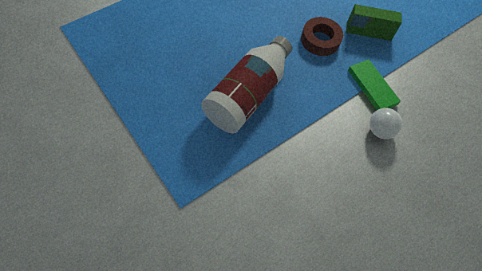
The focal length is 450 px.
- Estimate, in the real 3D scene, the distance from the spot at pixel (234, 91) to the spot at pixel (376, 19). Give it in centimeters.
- 25.1 centimeters
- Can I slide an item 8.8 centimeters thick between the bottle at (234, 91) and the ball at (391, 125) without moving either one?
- Yes
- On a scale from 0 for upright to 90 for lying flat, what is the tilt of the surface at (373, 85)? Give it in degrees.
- 90 deg
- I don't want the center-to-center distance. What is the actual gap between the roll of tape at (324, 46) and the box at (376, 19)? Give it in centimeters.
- 1.5 centimeters
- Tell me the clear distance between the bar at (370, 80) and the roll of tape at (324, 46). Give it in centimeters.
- 3.4 centimeters
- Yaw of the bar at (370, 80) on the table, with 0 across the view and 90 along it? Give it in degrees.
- 64 deg
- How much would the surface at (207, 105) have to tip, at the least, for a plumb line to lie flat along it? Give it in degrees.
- 0 deg
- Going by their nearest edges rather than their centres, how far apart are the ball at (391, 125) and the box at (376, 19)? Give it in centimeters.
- 13.7 centimeters
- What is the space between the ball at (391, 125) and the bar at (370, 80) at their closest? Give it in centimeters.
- 0.7 centimeters
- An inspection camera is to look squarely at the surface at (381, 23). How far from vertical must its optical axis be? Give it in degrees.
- 89 deg
